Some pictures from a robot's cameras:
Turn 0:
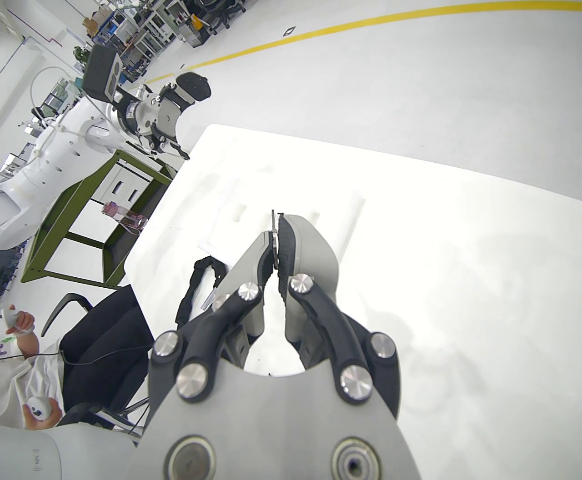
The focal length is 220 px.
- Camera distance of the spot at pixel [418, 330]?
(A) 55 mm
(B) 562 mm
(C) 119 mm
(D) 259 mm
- D
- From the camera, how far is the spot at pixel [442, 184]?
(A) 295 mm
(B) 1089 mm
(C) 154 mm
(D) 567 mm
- A
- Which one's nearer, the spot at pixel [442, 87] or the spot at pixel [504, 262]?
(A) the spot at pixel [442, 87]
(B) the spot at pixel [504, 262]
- B
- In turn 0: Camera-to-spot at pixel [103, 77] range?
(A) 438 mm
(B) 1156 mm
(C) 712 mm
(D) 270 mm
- D
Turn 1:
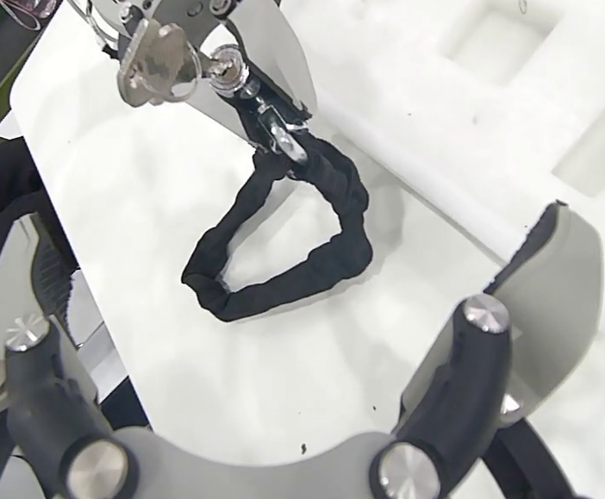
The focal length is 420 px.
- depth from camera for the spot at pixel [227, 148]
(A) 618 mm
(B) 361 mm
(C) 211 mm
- B
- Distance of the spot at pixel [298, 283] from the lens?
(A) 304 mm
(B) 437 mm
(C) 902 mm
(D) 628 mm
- A
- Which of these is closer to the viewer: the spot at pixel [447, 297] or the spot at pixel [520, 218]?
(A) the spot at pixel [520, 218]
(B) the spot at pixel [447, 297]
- A
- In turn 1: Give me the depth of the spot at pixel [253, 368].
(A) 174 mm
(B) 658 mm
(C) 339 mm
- C
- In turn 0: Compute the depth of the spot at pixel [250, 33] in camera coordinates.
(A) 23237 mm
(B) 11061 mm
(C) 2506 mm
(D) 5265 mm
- C
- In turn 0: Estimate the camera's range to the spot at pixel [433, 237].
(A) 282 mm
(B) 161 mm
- A
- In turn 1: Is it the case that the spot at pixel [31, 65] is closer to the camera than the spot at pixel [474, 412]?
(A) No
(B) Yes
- A
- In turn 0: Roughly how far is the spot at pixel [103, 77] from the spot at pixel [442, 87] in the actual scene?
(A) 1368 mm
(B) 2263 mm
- A
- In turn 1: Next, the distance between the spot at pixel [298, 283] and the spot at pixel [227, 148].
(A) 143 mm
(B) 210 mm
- A
